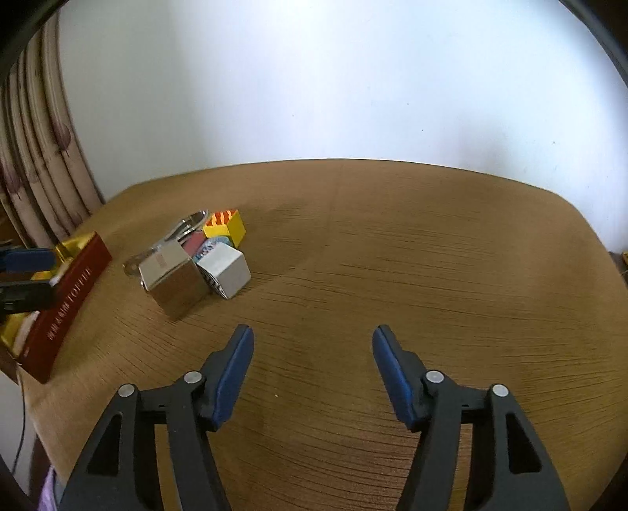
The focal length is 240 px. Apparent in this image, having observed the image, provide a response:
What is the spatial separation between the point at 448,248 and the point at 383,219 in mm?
80

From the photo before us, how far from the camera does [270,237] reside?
0.868 feet

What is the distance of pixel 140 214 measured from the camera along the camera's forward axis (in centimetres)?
41.0

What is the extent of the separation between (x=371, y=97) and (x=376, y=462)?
0.462m

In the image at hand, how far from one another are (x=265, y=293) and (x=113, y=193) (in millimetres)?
909

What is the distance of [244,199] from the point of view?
1.119ft

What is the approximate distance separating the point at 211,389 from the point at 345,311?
0.423ft

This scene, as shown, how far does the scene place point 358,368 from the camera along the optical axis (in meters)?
0.148

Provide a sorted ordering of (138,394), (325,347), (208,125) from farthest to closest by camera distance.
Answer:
(208,125)
(325,347)
(138,394)

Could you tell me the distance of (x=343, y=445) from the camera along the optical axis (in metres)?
0.114

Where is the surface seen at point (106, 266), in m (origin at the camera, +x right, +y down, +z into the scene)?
(-0.317, 0.004, 0.290)

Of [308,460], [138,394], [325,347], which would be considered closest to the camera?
[138,394]

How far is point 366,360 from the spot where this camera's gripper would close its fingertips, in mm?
55

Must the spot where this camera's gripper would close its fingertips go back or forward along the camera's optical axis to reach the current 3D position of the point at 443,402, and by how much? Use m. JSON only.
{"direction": "back", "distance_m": 0.070}

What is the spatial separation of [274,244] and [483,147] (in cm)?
40.3

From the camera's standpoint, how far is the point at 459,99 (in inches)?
10.73

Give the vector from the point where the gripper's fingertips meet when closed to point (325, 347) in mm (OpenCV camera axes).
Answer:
(13, 22, 34)

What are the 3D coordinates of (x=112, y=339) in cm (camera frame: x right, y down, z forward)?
(-20.5, 8.0, 18.8)

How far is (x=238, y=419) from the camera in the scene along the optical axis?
0.432ft

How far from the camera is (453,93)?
0.884 feet

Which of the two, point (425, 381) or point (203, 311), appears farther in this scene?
point (203, 311)

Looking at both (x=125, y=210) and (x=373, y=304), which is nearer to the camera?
(x=373, y=304)

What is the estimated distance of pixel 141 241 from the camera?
0.323 m

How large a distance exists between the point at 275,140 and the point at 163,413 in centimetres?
47.7

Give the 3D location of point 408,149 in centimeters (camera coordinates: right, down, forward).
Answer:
(18.4, -20.4, 37.1)

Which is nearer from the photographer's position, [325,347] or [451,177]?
[325,347]

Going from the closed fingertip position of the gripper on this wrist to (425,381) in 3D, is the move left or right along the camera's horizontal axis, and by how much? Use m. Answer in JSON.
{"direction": "right", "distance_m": 0.041}
